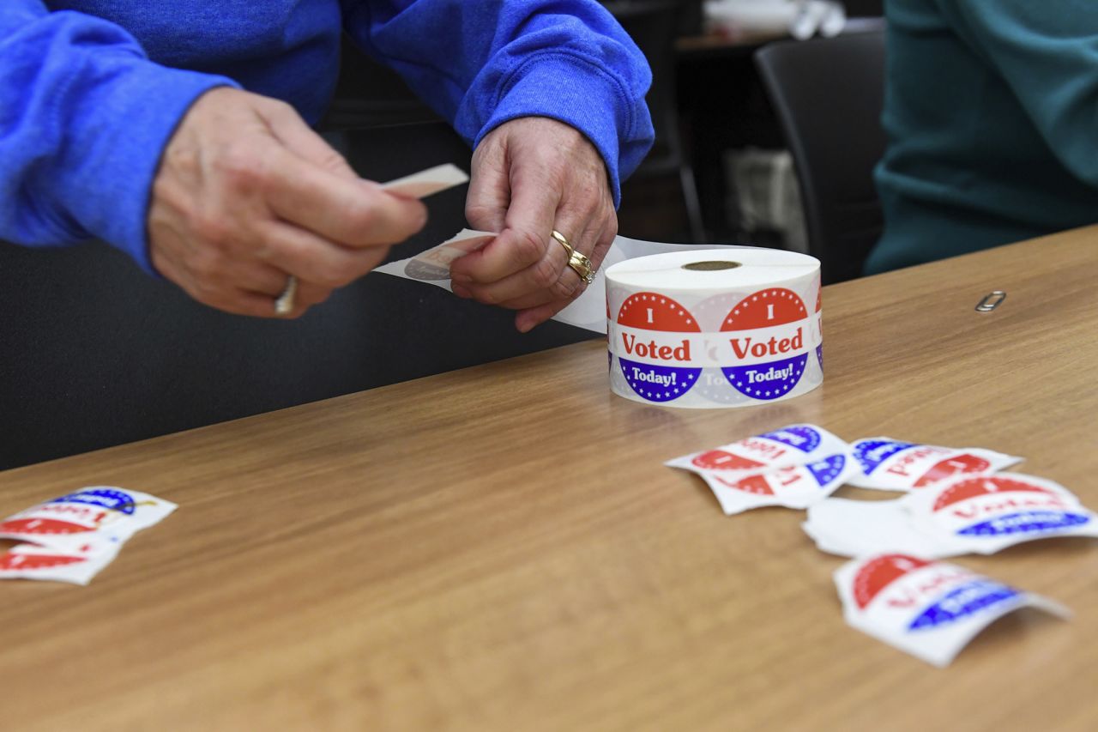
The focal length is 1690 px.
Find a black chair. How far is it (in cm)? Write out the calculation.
Pixel: (831, 139)
Opposite edges: (820, 39), (849, 277)
Size in pixels = √((849 − 820)² + (277 − 39)²) = 240 px
Physical size ≈ 20.2 cm
Depth = focal length × physical size ÷ size in pixels = 1690 × 20.2 ÷ 240 = 142.2 cm
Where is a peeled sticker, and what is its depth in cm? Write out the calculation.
Pixel: (926, 602)
Opposite edges: (839, 595), (1067, 615)
Size in pixels = √((1067 − 839)² + (615 − 595)²) = 229 px
Physical size ≈ 7.6 cm
Depth = focal length × physical size ÷ size in pixels = 1690 × 7.6 ÷ 229 = 56.1 cm
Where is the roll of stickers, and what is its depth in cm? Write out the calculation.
Pixel: (714, 327)
Opposite edges: (608, 331), (822, 322)
Size in pixels = √((822 − 608)² + (331 − 322)²) = 214 px
Physical size ≈ 9.7 cm
Depth = focal length × physical size ÷ size in pixels = 1690 × 9.7 ÷ 214 = 76.6 cm
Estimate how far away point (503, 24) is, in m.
0.95
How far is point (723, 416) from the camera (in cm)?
76.3
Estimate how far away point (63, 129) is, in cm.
66.8
